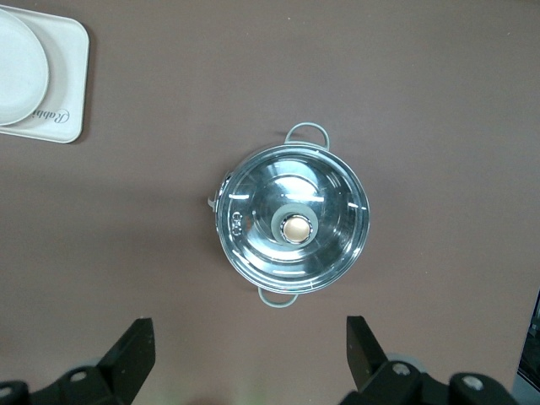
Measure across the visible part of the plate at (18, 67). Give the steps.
Physical size ≈ 16.5 cm
Opposite edges: (24, 24), (24, 118)
Size in pixels = 118 - 24 = 94 px
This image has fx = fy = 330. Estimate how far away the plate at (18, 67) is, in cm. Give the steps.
Distance = focal length × physical size / size in pixels = 330 × 16.5 / 94 = 57.9 cm
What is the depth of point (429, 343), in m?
0.70
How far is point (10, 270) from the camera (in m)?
0.65
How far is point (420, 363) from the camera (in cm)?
70.3
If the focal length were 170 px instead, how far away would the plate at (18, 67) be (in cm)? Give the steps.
Distance = focal length × physical size / size in pixels = 170 × 16.5 / 94 = 29.8 cm
